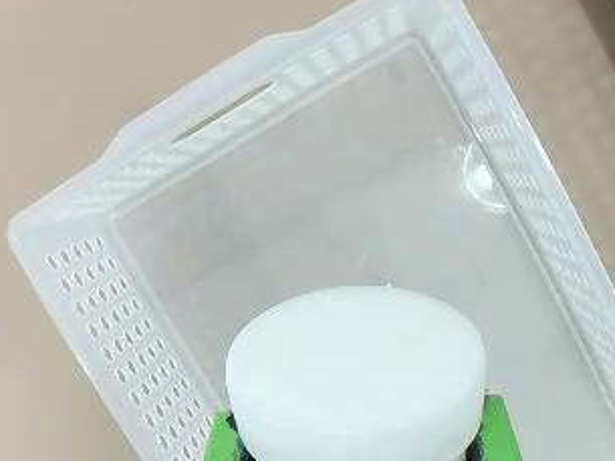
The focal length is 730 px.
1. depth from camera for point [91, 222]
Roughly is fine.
35 cm
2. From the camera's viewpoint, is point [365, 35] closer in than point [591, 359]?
yes
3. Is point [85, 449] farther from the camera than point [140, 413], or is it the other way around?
point [85, 449]
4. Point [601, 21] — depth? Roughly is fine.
35 cm
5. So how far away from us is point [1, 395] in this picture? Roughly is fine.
40 cm
